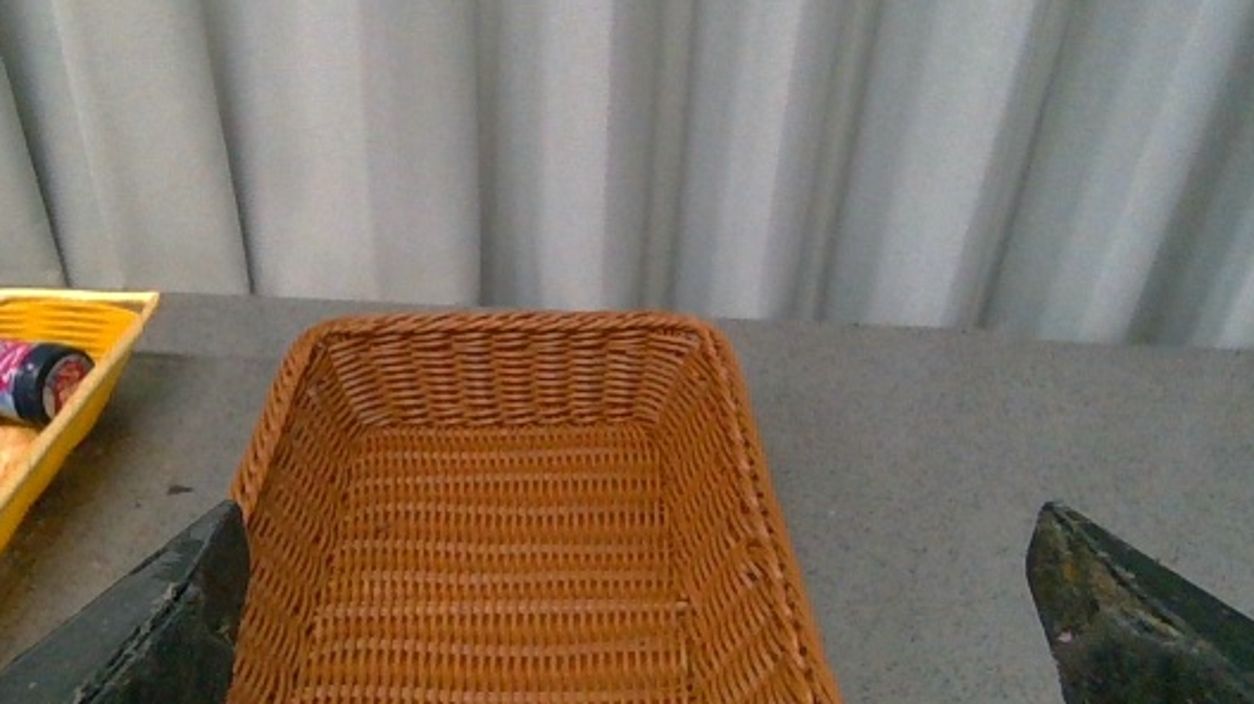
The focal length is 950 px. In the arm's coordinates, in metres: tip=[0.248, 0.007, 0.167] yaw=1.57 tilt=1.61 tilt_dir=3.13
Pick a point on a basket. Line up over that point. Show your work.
Basket: at (519, 612)
Going straight down, the gripper lands: below the image
Error right in the image: about -0.022 m
Error up in the image: about 0.240 m
Image right, in the arm's axes = (cos(yaw), sin(yaw)) = (cos(1.57), sin(1.57)) = (0.001, 1.000)
Image up, in the arm's axes = (-sin(yaw), cos(yaw)) = (-1.000, 0.001)
Move = error right * image right + error up * image up = -0.022 * (0.001, 1.000) + 0.240 * (-1.000, 0.001) = (-0.240, -0.022) m
Goal = tip + move = (0.248, 0.007) + (-0.240, -0.022) = (0.008, -0.015) m
Length of the move = sqrt((-0.240)^2 + (-0.022)^2) = 0.241 m
Already lined up (within 0.02 m)? 0.241 >= 0.02, so no
